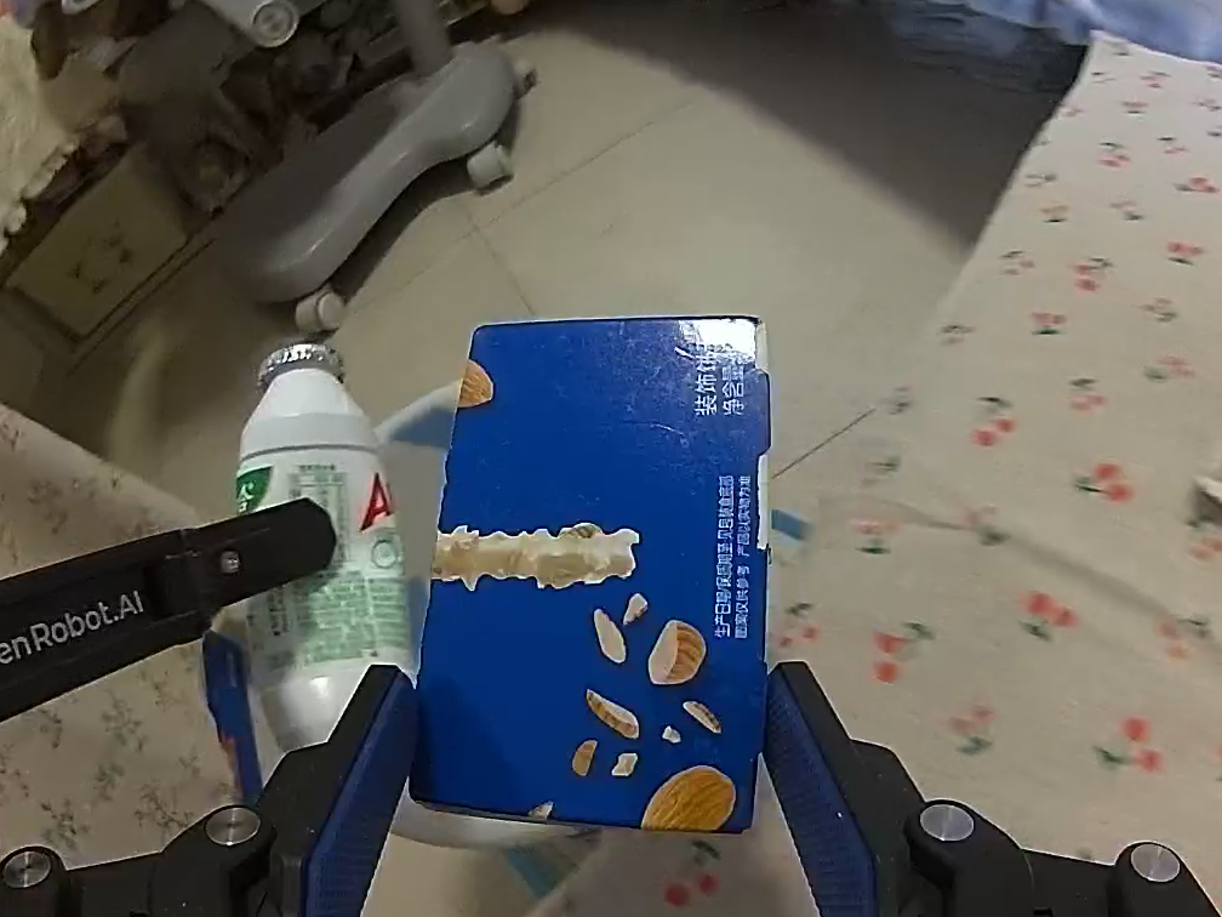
Does the blue biscuit box @ <588, 662> surpass 0.02 metres in width?
Yes
What depth does the camera see the blue biscuit box @ <588, 662> at?
0.116 metres
Distance, the bottle @ <319, 630> to the blue biscuit box @ <588, 662>?
0.091 metres
